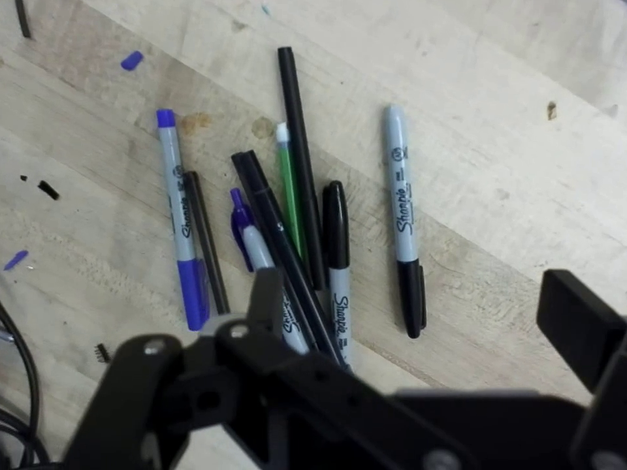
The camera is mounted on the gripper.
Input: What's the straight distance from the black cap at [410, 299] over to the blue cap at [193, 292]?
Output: 13.2 centimetres
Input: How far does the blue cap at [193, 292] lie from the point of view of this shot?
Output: 29.8 centimetres
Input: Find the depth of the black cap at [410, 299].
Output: 27.4 centimetres
